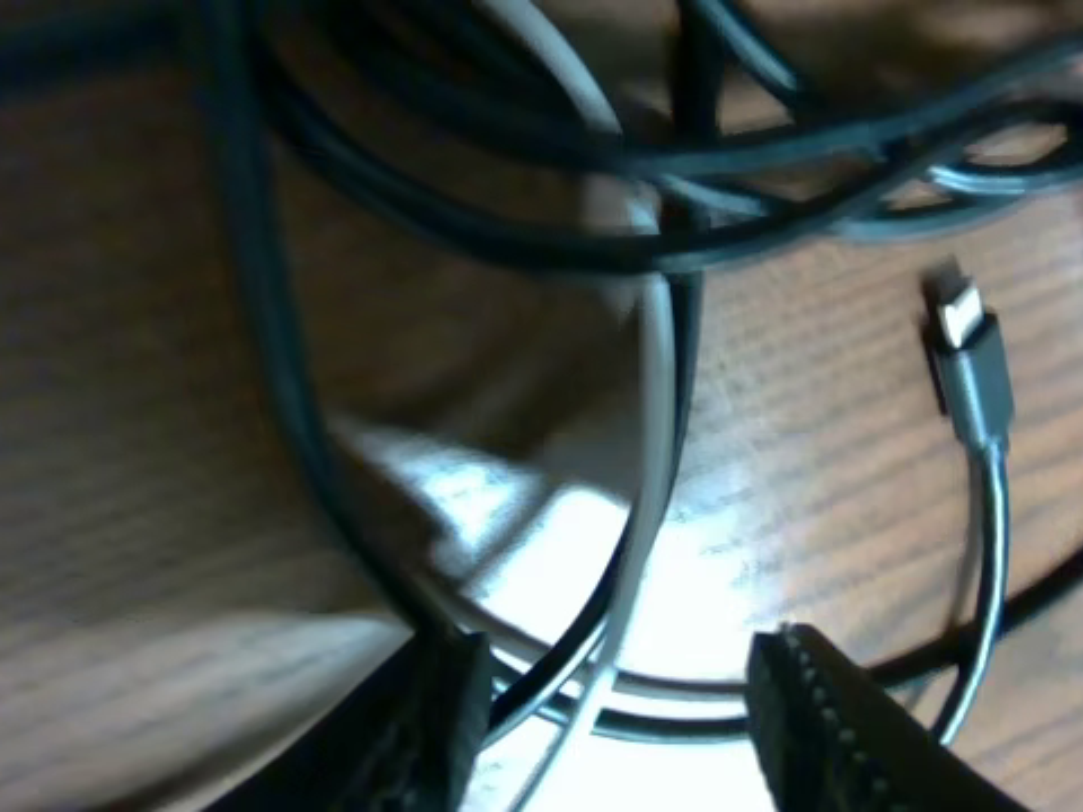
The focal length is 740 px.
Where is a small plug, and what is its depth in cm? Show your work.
Position in the image: (964, 348)
Opposite edges: (933, 366), (1003, 348)
Size in the image = √((1003 − 933)² + (366 − 348)²) = 72 px
Actual size ≈ 1.2 cm
Depth = focal length × actual size / size in the image = 740 × 1.2 / 72 = 12.3 cm
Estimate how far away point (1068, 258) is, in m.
0.12
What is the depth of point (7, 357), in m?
0.07
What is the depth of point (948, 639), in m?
0.15
